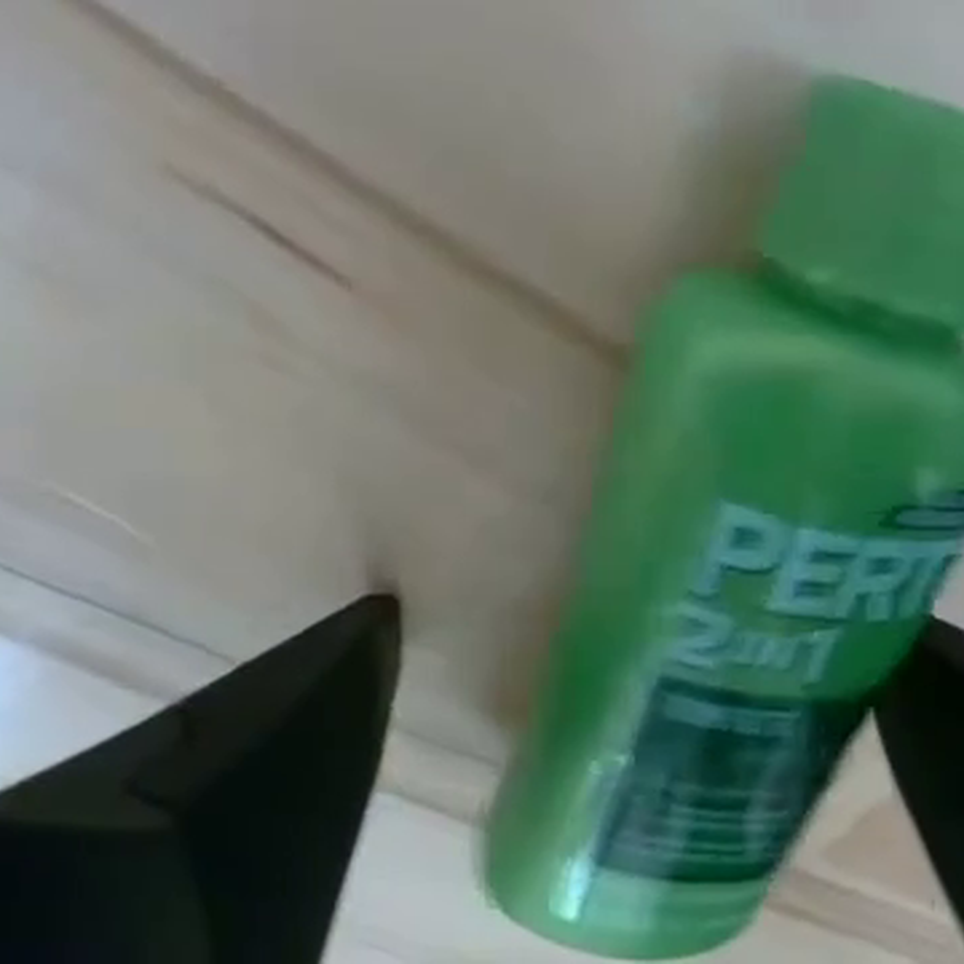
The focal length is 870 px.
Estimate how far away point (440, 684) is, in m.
0.117
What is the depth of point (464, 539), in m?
0.106
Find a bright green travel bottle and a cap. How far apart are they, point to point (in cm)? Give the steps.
Bright green travel bottle: pixel (820, 432), depth ≈ 7.1 cm
Cap: pixel (919, 188), depth ≈ 7.2 cm
Gap across the image ≈ 2.2 cm
Depth gap = 7.2 − 7.1 = 0.1 cm
Total distance = √(gap across the image² + depth gap²) = √(2.2² + 0.1²) = 2.2 cm
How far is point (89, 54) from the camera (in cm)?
7.7
